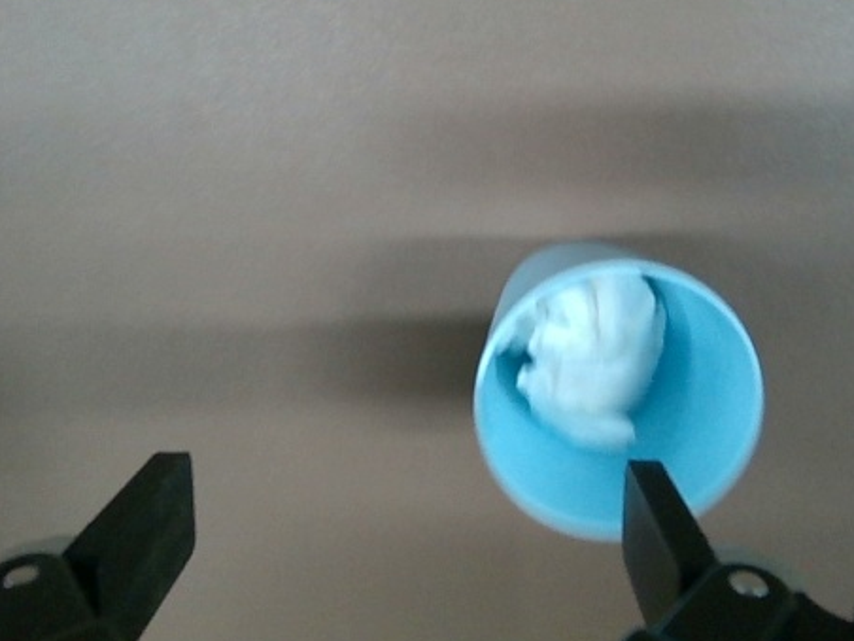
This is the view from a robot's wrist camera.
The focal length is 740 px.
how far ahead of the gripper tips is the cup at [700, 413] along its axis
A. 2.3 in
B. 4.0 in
A
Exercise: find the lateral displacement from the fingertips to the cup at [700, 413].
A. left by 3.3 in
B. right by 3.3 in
B
